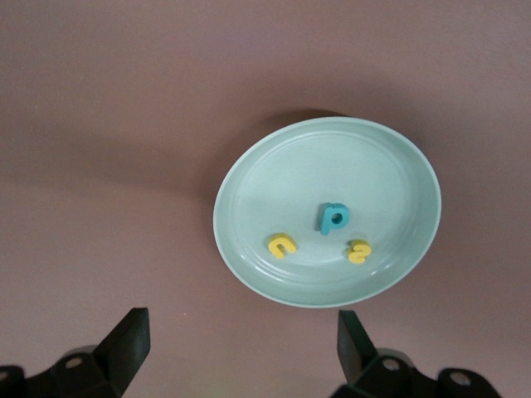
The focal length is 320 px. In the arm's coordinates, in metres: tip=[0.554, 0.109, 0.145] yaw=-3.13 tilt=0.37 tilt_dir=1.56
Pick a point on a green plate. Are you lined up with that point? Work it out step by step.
Green plate: pixel (357, 163)
Going straight down, the gripper lands at: (255, 194)
Offset right in the image ~ 0.088 m
Offset up in the image ~ 0.028 m
Image right, in the arm's axes = (cos(yaw), sin(yaw)) = (cos(-3.13), sin(-3.13)) = (-1.000, -0.012)
Image up, in the arm's axes = (-sin(yaw), cos(yaw)) = (0.012, -1.000)
Move = offset right * image right + offset up * image up = 0.088 * (-1.000, -0.012) + 0.028 * (0.012, -1.000) = (-0.088, -0.029) m
Target = tip + move = (0.554, 0.109) + (-0.088, -0.029) = (0.466, 0.080) m
Length of the move = sqrt((-0.088)**2 + (-0.029)**2) = 0.093 m
Lined up (within 0.02 m)? 0.093 >= 0.02, so no
